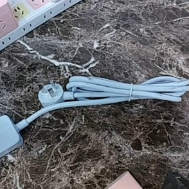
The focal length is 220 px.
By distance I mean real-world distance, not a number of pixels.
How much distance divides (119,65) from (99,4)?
0.132 metres

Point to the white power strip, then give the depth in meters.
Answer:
(30, 22), 0.336 meters

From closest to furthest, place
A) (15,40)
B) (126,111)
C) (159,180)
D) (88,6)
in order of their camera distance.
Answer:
1. (159,180)
2. (126,111)
3. (15,40)
4. (88,6)

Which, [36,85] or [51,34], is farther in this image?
[51,34]

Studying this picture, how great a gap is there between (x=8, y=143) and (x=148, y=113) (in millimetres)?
200

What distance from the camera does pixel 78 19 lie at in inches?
14.60

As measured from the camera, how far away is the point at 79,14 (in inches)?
14.77

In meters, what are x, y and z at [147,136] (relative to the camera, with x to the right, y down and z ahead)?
(0.076, 0.060, 0.305)

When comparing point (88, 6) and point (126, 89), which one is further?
point (88, 6)

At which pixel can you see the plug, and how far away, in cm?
(48, 94), 29.6 cm

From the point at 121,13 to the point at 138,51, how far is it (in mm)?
85

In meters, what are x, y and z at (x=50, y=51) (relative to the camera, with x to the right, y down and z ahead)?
(-0.071, -0.069, 0.346)

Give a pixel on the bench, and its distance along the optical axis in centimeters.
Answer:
[178,17], 38.5 centimeters

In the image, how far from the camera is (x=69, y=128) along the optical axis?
30.4 centimetres

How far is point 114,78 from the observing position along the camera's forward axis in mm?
334

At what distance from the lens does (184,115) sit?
0.318 meters

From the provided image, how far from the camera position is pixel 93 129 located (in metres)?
0.305

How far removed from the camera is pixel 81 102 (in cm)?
30.0

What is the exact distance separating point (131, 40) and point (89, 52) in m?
0.076

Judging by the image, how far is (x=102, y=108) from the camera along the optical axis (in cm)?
31.7
